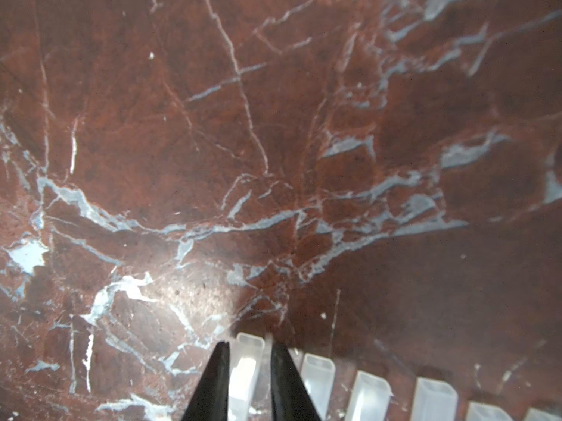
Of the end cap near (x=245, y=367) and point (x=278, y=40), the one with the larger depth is the end cap near (x=245, y=367).
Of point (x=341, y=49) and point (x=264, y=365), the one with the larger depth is point (x=264, y=365).
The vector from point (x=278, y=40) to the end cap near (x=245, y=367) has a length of 11 centimeters.
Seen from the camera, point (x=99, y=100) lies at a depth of 9 centimeters.
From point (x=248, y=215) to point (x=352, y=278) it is 4 centimeters.
